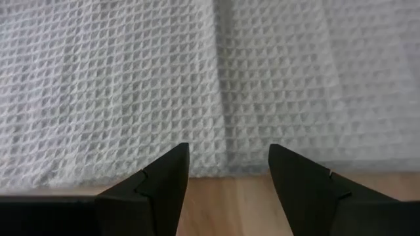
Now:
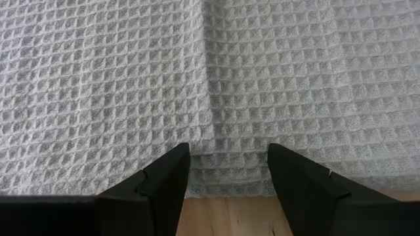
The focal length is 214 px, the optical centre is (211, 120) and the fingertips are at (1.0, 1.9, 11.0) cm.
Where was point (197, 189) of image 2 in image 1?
[209, 169]
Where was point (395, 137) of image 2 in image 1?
[378, 129]
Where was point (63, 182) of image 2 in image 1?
[101, 164]
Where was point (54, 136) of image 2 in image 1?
[92, 128]
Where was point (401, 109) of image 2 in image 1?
[384, 105]
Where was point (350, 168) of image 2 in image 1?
[340, 154]
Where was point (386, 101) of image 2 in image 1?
[371, 99]
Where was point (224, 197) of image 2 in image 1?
[232, 176]
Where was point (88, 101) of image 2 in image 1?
[119, 99]
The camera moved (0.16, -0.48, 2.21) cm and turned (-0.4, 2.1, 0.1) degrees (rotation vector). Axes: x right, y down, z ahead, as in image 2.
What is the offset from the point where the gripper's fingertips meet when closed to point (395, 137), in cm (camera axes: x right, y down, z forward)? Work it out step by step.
Match in image 1: (378, 129)
Lens distortion: small
Corrected for the turn = (378, 129) rotated by (0.4, -2.1, -0.1) degrees = (366, 127)
Shift in x = 366 − 395 = -29 px
Pixels from centre = 366 − 211 = 155 px
Depth = (focal length × move right − pixels from centre × move ahead) ÷ shift = (214 × 0.16 − 155 × 2.21) ÷ (-29) = (34.24 − 342.55) ÷ (-29) = -308.31 ÷ (-29) = 10.6 cm
Right of the camera = (x − centre x) × depth ÷ focal length = (395 − 211) × 10.6 ÷ 214 = 9.1 cm
Down from the camera = (y − centre y) × depth ÷ focal length = (137 − 120) × 10.6 ÷ 214 = 0.8 cm
From the fingertips = (right, down, depth) − fingertips = (9.1, 0.8, 10.6) − (1.0, 1.9, 11.0) = (8.1, -1.1, -0.4) cm
Between the fingers? no
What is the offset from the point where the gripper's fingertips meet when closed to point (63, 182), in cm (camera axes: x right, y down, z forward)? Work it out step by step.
Match in image 1: (101, 164)
Lens distortion: small
Corrected for the turn = (101, 164) rotated by (0.4, -2.1, -0.1) degrees = (91, 164)
Shift in x = 91 − 63 = 28 px
Pixels from centre = 91 − 211 = -120 px
Depth = (focal length × move right − pixels from centre × move ahead) ÷ shift = (214 × 0.16 − (-120) × 2.21) ÷ 28 = (34.24 − (-265.2)) ÷ 28 = 299.44 ÷ 28 = 10.7 cm
Right of the camera = (x − centre x) × depth ÷ focal length = (63 − 211) × 10.7 ÷ 214 = -7.4 cm
Down from the camera = (y − centre y) × depth ÷ focal length = (182 − 120) × 10.7 ÷ 214 = 3.1 cm
From the fingertips = (right, down, depth) − fingertips = (-7.4, 3.1, 10.7) − (1.0, 1.9, 11.0) = (-8.4, 1.2, -0.3) cm
Between the fingers? no
